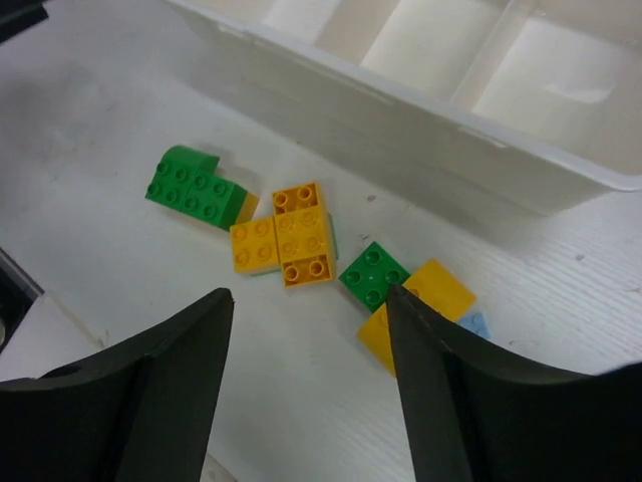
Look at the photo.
Q: Locate a green brick with one point.
A: [195, 188]
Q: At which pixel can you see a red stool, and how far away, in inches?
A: Red stool not visible
Q: Looking at this photo, is the spot at [409, 57] farther from the camera than the spot at [542, 197]?
A: Yes
Q: How far is the spot at [164, 137] from me, looking through this camera?
A: Approx. 12.7 inches
Q: Where in the image do you see the small green square, and how far from the camera (in inches)?
A: [373, 275], 9.0 inches
